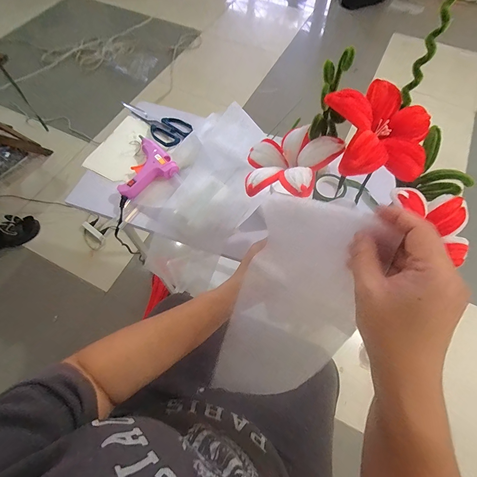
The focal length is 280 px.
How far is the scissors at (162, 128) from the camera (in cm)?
56.7
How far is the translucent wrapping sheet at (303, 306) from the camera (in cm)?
32.4
